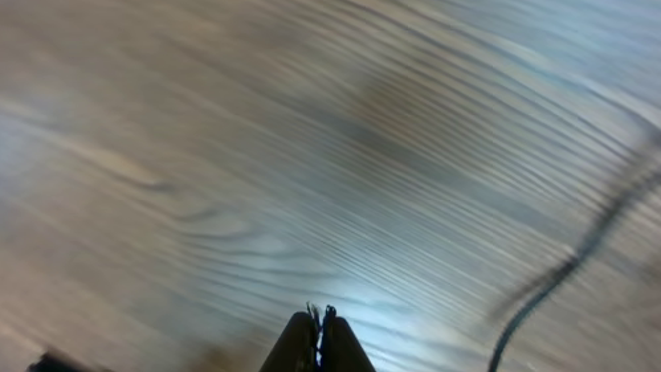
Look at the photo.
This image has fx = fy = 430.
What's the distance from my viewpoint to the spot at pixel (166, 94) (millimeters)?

271 millimeters.

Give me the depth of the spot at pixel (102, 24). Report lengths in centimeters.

26.7 centimeters.

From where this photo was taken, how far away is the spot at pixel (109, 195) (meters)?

0.303 meters.

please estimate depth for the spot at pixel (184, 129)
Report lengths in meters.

0.275 meters.

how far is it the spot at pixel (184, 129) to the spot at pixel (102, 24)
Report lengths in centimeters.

8.3 centimeters.

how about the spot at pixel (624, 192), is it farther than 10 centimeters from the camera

Yes.

